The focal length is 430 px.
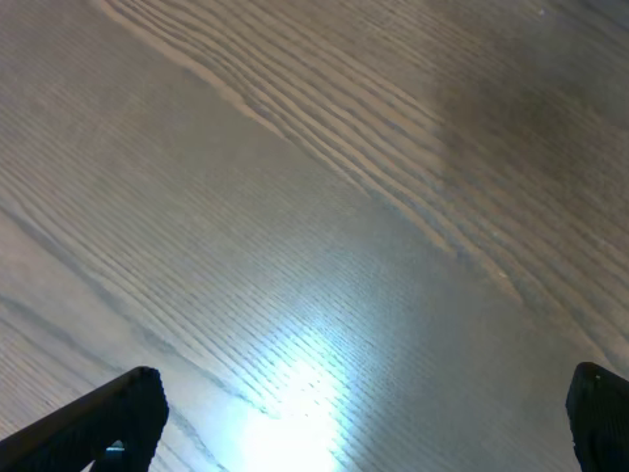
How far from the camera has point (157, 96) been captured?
363mm

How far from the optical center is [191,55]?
356 mm

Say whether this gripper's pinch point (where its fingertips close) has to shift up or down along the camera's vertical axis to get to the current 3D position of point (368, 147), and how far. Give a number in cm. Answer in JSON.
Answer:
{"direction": "up", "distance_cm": 10.2}

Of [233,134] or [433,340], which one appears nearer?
[433,340]

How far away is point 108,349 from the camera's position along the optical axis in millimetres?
373

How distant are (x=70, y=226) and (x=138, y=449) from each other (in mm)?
341

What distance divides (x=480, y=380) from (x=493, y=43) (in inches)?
9.87

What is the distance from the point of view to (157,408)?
0.321ft

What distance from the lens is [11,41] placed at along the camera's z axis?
39.3 cm

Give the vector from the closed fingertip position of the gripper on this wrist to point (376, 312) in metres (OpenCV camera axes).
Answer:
(0.040, 0.025, 0.228)

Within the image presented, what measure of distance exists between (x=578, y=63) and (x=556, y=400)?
0.808 ft

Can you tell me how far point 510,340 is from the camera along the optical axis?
30.0cm

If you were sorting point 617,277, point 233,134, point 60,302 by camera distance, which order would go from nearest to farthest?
point 617,277 → point 233,134 → point 60,302

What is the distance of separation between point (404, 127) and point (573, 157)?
125 mm

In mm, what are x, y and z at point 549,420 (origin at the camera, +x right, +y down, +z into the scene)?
(172, 135, 294)

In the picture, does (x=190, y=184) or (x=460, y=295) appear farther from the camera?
(x=190, y=184)

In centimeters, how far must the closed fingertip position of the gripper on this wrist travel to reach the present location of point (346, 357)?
24.1

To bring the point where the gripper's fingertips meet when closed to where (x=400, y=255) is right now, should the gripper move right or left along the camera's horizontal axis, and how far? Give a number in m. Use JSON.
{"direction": "right", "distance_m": 0.057}

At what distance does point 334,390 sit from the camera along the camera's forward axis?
33.0 centimetres

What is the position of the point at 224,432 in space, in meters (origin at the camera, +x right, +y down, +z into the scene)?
(-0.071, 0.158, 0.350)

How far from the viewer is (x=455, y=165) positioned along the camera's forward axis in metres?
0.309

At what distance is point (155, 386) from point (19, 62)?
0.410m

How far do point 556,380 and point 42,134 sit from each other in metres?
0.461

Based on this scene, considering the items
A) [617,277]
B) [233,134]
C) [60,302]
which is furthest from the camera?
[60,302]

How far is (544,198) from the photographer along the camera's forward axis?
29.5 centimetres

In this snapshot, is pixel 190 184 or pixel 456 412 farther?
pixel 190 184

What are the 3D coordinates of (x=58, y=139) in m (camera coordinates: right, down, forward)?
(-0.217, -0.082, 0.383)
